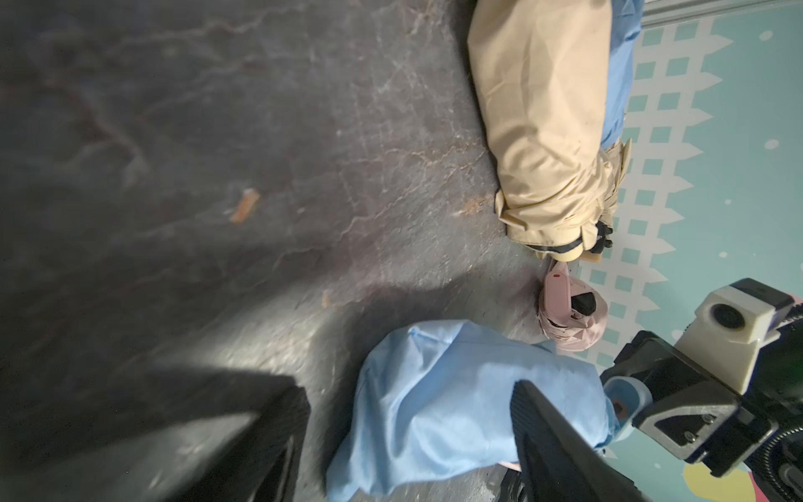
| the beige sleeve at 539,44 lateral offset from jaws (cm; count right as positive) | 5 |
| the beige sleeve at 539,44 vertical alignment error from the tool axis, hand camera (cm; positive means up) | 10 |
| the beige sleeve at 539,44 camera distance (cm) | 11 |
